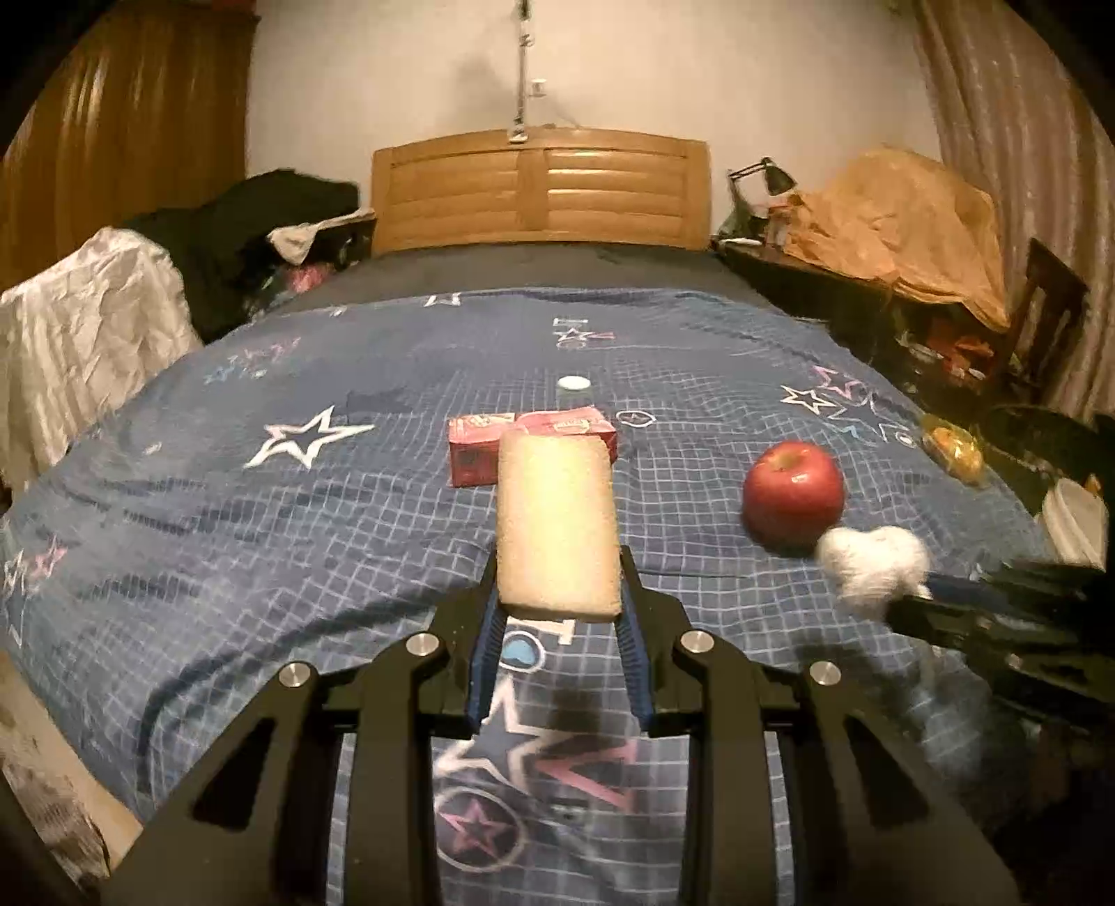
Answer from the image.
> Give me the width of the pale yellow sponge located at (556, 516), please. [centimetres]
3.2 centimetres
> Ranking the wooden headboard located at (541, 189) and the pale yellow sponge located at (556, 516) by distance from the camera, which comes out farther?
The wooden headboard
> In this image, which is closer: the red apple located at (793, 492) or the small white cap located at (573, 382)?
The red apple
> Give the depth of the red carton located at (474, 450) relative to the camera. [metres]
0.315 metres
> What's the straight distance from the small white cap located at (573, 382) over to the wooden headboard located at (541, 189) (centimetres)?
149.9 centimetres
